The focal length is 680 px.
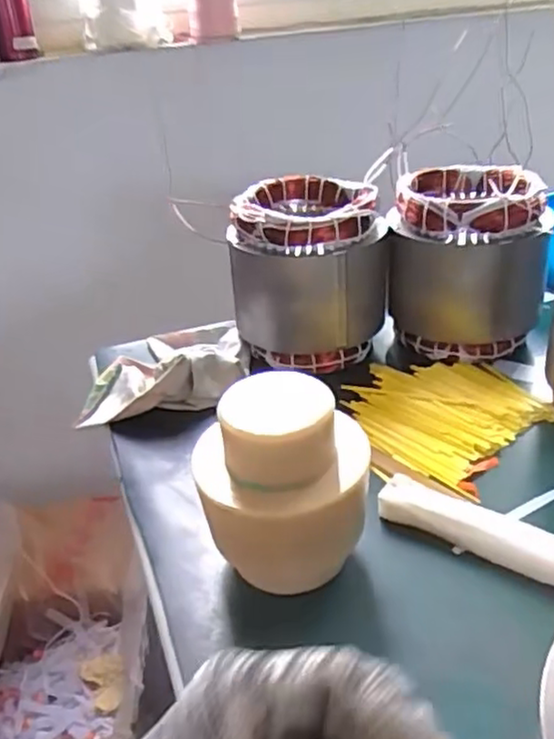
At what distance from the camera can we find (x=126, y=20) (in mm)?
931

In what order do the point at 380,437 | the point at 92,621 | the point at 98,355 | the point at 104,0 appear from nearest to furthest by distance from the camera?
the point at 380,437 → the point at 98,355 → the point at 104,0 → the point at 92,621

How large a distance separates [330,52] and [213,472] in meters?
0.913

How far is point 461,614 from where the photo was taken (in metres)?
0.466

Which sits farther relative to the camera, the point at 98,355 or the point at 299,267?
the point at 98,355

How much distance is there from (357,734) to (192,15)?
1.021 m

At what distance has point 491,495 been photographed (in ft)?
1.686

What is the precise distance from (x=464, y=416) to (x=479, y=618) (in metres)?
0.178

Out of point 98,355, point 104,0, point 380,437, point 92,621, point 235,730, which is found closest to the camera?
point 235,730

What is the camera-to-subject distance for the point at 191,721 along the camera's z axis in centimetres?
20.7

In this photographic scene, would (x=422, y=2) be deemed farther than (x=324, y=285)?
Yes

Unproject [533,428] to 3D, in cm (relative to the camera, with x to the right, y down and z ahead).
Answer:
(21.7, 5.0, 57.6)

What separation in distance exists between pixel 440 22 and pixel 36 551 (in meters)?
1.083

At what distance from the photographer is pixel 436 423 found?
1.902 ft

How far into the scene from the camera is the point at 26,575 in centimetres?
107.7

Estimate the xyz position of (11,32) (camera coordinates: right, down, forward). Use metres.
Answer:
(-0.366, -0.465, 0.922)

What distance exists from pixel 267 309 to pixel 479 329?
258 mm

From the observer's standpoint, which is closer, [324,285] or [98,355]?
[324,285]

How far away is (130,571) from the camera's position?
102.6 cm

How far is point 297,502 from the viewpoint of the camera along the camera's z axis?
0.396 metres

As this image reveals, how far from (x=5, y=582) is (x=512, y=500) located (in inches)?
32.49

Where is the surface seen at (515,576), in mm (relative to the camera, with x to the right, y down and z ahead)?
(157, 137, 453)

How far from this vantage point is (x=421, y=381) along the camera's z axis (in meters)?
0.635
